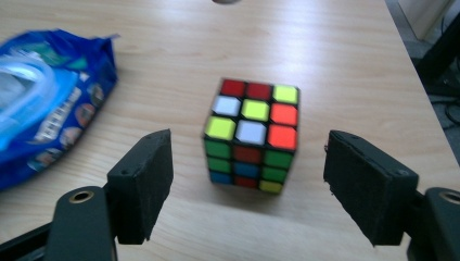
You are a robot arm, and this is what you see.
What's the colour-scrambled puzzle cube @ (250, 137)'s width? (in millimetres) About 55mm across.
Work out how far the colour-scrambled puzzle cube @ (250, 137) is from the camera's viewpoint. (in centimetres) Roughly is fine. Close to 14cm.
